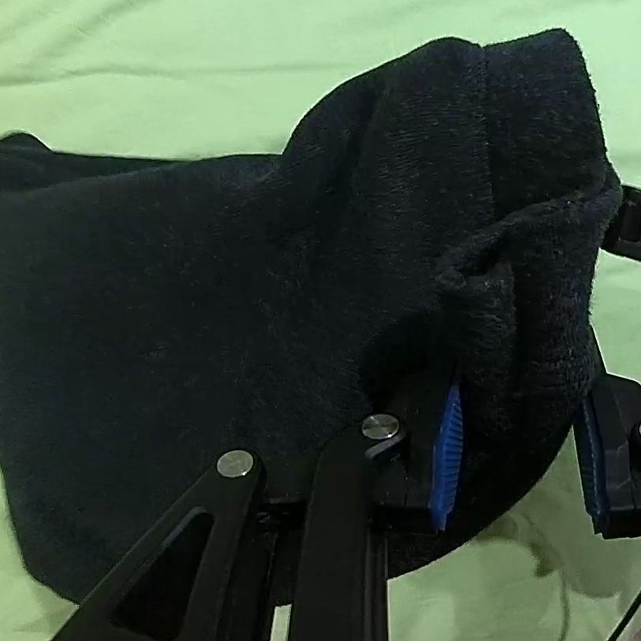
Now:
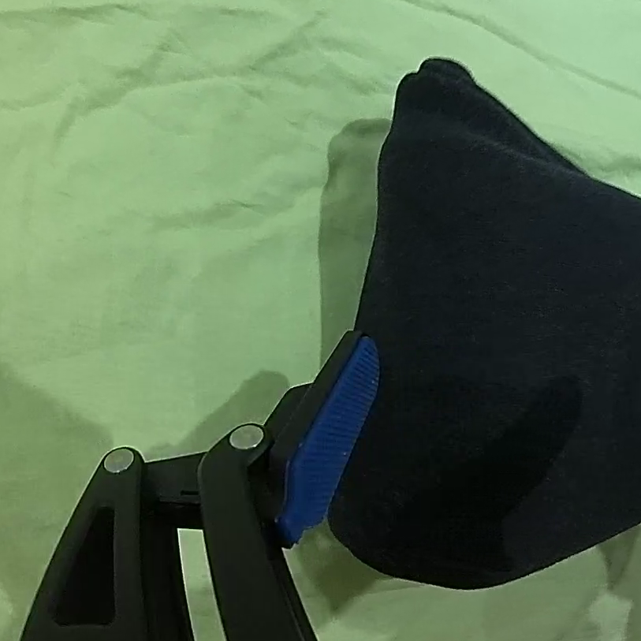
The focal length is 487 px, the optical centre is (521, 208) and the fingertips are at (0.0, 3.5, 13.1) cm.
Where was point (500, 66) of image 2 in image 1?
[129, 104]
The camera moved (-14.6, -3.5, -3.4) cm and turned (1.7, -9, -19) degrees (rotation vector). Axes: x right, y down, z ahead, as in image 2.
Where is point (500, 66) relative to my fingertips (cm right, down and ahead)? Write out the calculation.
Same point in image 1: (129, 104)
Lens distortion: too large to triangulate
Depth ≈ 27.5 cm
Right of the camera ≈ -1.2 cm
Down from the camera ≈ -8.3 cm
Offset = (right, down, depth) - fingertips = (-1.2, -8.3, 27.5) - (0.0, 3.5, 13.1) = (-1.2, -11.8, 14.4) cm
Would closing now pinch that exact spot? no
